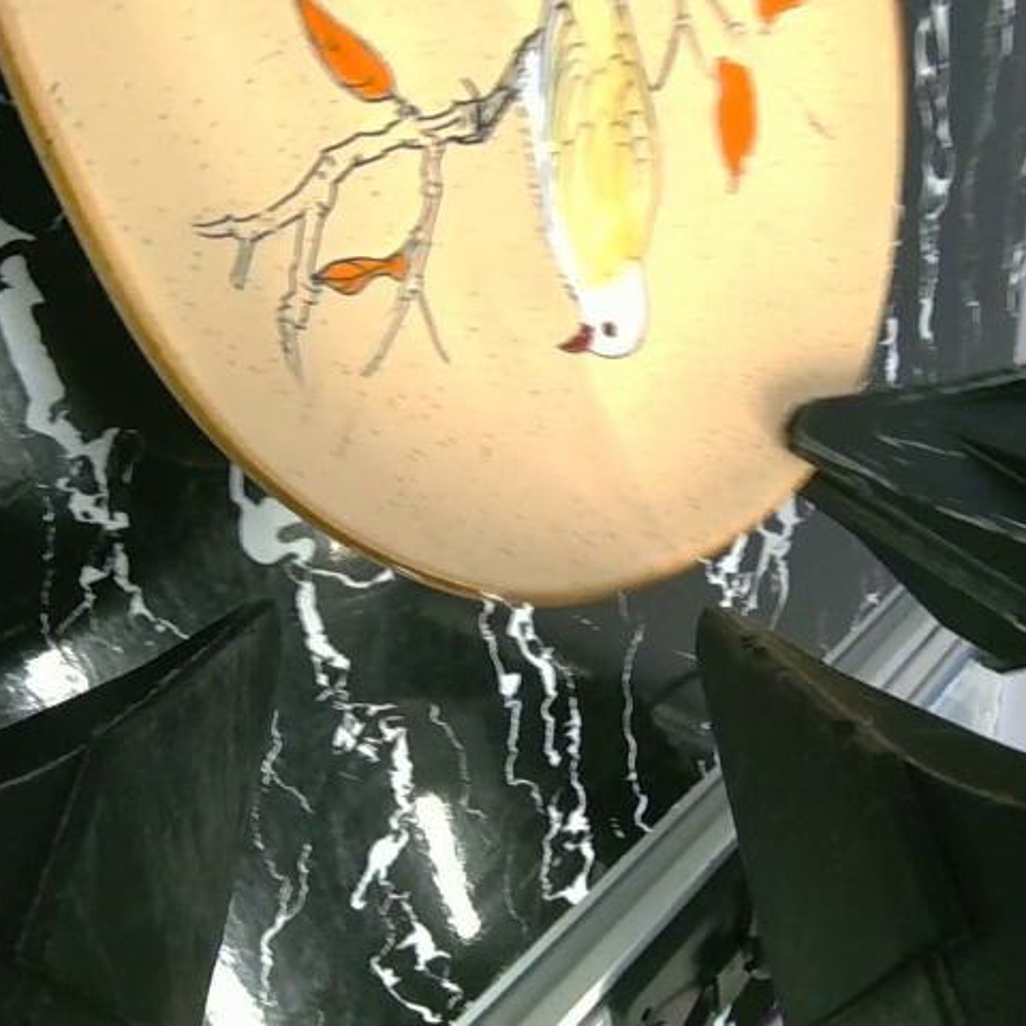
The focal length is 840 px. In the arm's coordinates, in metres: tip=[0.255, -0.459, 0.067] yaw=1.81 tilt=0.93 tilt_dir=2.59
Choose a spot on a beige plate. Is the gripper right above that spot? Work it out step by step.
Beige plate: at (550, 182)
Going straight down, the gripper lands at: (325, 557)
Error right in the picture ≈ 0.028 m
Error up in the picture ≈ 0.078 m
Picture right, in the arm's axes = (cos(yaw), sin(yaw)) = (cos(1.81), sin(1.81)) = (-0.237, 0.972)
Picture up, in the arm's axes = (-sin(yaw), cos(yaw)) = (-0.972, -0.237)
Move = error right × picture right + error up × picture up = 0.028 × (-0.237, 0.972) + 0.078 × (-0.972, -0.237) = (-0.082, 0.009) m
Goal = tip + move = (0.255, -0.459) + (-0.082, 0.009) = (0.173, -0.450) m
Distance to move = √((-0.082)² + 0.009²) = 0.082 m
Lined up (within 0.02 m)? 0.082 ≥ 0.02, so no
